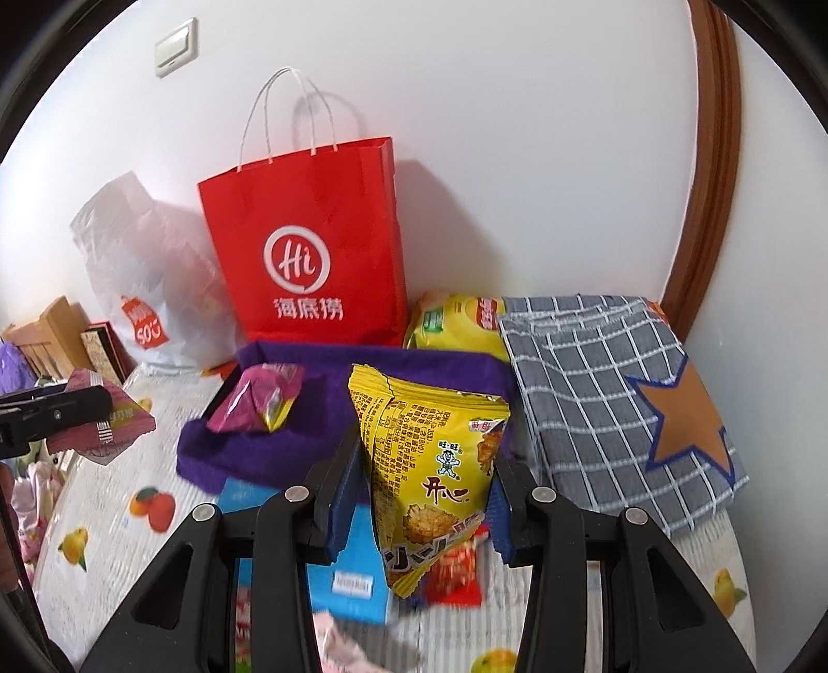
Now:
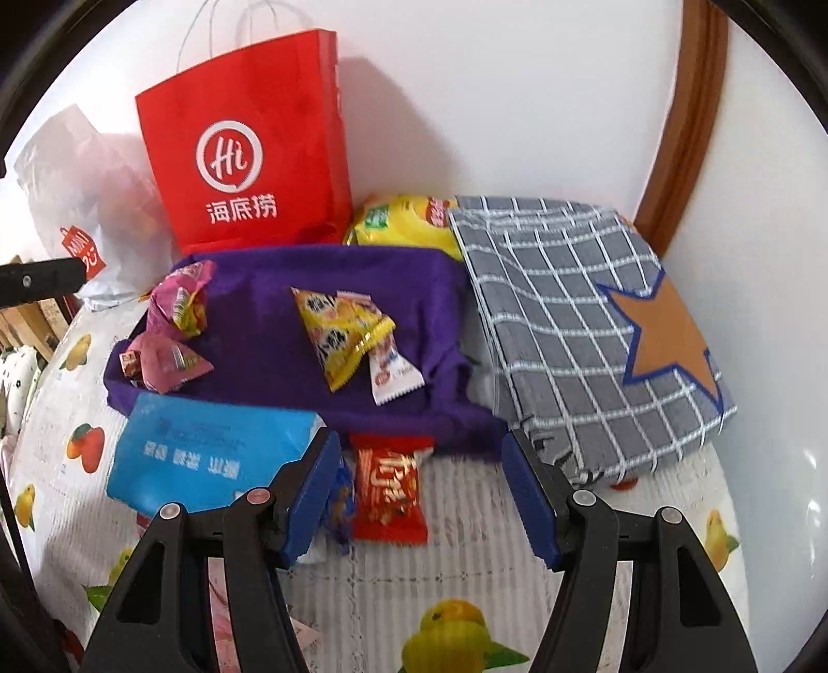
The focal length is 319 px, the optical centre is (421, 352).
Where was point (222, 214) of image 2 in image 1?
[289, 310]
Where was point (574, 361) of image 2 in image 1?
[604, 456]
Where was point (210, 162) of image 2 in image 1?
[278, 262]
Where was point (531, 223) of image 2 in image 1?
[569, 323]
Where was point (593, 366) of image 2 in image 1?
[620, 458]
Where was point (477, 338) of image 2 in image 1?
[524, 438]
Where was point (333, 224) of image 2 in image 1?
[395, 329]
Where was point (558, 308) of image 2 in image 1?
[592, 406]
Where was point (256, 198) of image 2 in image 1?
[324, 301]
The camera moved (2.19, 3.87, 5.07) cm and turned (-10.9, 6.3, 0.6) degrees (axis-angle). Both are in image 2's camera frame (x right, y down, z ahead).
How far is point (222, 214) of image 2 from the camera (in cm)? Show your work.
Match in image 1: (289, 310)
Lens distortion: too large to triangulate
Depth ≈ 29.0 cm
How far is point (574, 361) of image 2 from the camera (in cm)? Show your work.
Match in image 1: (604, 456)
Lens distortion: too large to triangulate
Depth ≈ 24.3 cm
